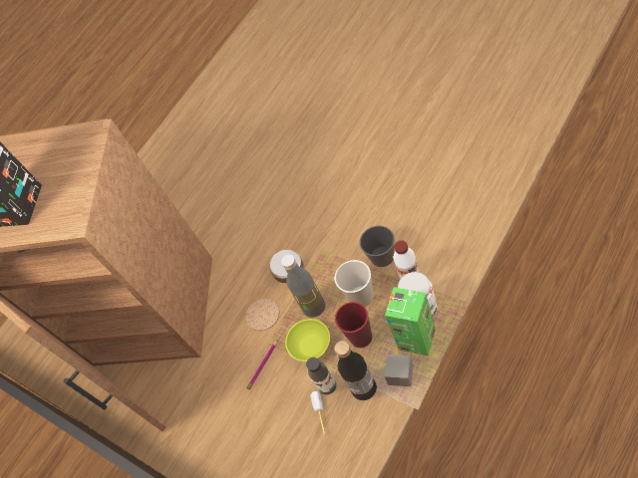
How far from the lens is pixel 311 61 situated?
227.8cm

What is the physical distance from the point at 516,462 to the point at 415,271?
0.983 metres

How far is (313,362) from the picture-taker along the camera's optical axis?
1.588 meters

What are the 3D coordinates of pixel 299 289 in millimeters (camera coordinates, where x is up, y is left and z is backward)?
(-116, 45, -1683)

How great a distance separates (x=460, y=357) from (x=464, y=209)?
889 millimetres

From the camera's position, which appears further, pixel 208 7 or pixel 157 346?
pixel 208 7

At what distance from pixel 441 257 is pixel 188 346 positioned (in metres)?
0.651

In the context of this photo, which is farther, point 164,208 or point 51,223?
point 164,208

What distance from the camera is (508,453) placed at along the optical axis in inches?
93.48

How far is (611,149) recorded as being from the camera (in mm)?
2880

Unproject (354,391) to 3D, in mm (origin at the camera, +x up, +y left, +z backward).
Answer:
(-338, -78, -1617)

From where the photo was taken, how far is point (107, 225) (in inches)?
56.63

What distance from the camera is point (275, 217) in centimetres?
199.2

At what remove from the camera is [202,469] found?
1666mm

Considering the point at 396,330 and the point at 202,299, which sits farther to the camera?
the point at 202,299

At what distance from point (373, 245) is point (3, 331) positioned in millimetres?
1049

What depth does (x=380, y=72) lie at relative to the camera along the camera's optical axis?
7.157 ft

